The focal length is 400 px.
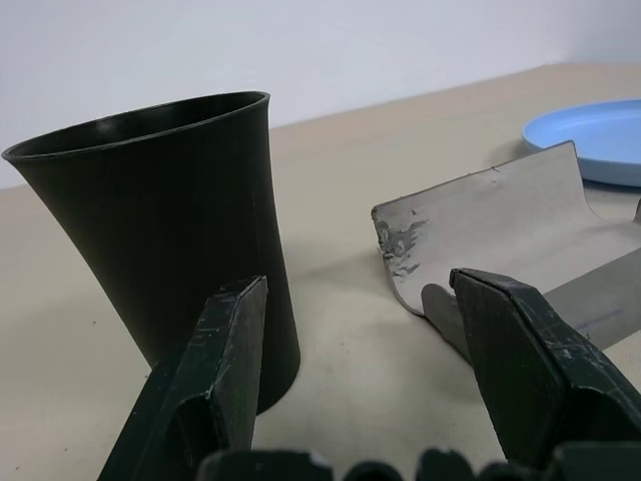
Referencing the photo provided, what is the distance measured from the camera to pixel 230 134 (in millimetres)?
108

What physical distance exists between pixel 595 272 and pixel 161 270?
0.150m

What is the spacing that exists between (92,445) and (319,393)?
88mm

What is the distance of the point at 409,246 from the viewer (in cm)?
19.4

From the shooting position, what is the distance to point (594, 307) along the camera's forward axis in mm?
148

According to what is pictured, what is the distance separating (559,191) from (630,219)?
49 millimetres

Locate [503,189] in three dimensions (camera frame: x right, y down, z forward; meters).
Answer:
(0.097, -0.028, 0.209)

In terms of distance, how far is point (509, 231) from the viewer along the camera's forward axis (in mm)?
218

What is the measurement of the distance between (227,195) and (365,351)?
94 mm

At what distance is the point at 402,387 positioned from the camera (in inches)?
5.92

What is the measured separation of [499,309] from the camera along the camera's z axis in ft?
0.263

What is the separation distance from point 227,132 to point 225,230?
0.028m

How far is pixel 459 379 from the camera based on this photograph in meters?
0.150

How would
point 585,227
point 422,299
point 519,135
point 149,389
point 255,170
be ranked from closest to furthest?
point 149,389 < point 255,170 < point 422,299 < point 585,227 < point 519,135

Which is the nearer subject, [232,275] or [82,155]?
[82,155]

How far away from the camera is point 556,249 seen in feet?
0.697

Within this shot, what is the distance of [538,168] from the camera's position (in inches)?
8.46

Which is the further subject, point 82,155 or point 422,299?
point 422,299

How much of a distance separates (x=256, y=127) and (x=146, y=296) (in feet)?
0.196

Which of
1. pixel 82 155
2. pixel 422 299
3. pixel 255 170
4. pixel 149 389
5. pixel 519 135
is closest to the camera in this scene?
pixel 149 389

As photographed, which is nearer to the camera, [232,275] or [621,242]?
[232,275]

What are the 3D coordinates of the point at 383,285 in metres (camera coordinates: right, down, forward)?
(0.033, 0.022, 0.209)

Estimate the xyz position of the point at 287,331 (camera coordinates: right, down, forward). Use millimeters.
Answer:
(-13, 35, 154)
